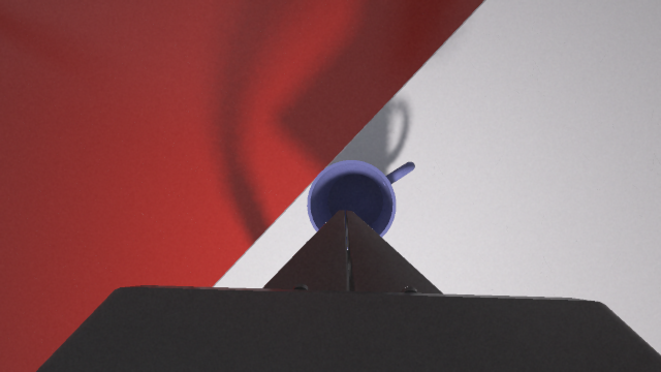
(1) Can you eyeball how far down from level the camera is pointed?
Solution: 82 degrees.
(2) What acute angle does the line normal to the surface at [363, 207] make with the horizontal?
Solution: 90 degrees.
